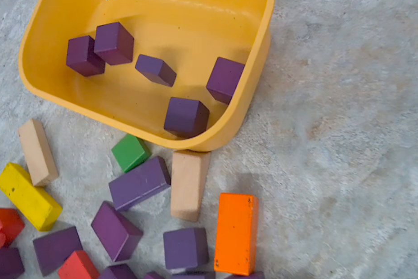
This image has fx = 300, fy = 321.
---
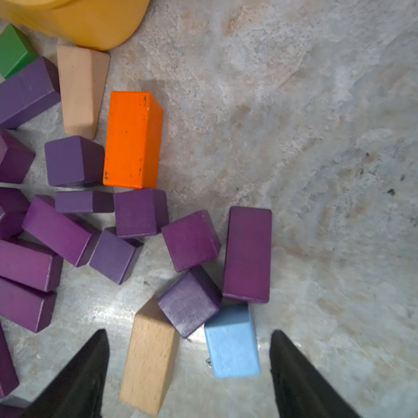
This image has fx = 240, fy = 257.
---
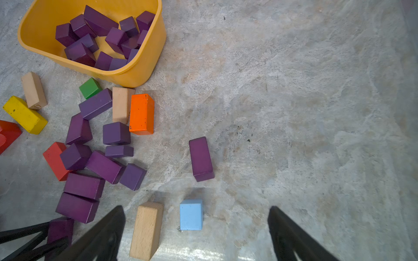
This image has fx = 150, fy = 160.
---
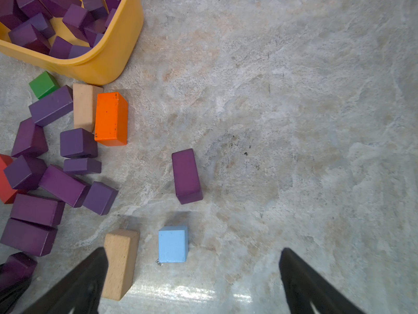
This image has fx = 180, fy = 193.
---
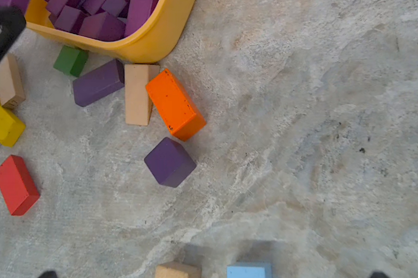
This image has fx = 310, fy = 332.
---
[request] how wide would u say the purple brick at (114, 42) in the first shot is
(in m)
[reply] 0.039 meters
